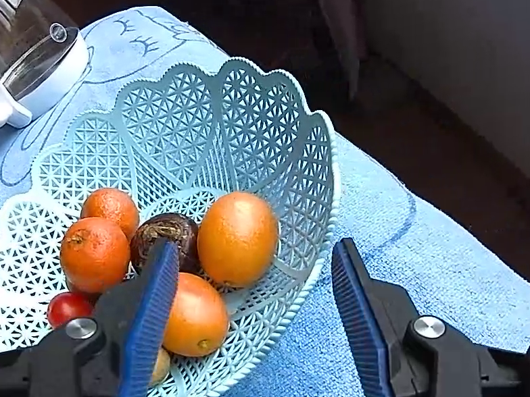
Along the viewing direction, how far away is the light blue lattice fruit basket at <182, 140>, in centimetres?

26.5 cm

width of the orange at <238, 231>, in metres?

0.035 m

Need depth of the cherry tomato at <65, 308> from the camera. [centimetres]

18.9 cm

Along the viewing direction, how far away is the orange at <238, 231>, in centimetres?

17.8 cm

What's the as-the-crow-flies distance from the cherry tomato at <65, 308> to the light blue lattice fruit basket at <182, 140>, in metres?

0.128 m

